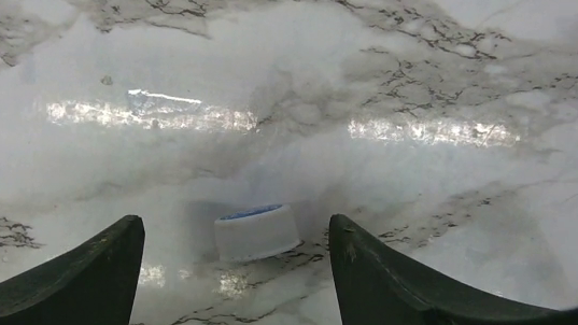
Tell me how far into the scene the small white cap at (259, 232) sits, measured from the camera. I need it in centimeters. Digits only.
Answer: 17.4
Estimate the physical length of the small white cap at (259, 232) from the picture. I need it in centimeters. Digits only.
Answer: 3.4
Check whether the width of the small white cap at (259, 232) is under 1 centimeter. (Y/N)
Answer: N
